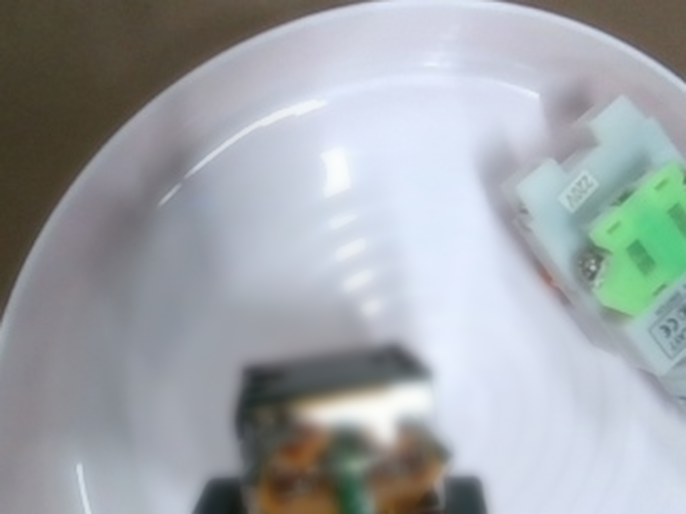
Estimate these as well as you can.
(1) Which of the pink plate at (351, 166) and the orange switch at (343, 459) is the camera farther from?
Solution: The pink plate.
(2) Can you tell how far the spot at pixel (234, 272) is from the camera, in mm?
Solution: 179 mm.
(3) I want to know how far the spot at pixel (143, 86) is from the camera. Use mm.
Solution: 174 mm.
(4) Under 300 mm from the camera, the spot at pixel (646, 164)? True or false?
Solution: True.
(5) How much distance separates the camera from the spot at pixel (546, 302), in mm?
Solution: 191 mm.
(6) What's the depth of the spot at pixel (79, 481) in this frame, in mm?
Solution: 175 mm.
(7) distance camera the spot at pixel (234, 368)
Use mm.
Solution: 182 mm.
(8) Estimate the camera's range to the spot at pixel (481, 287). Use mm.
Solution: 188 mm.
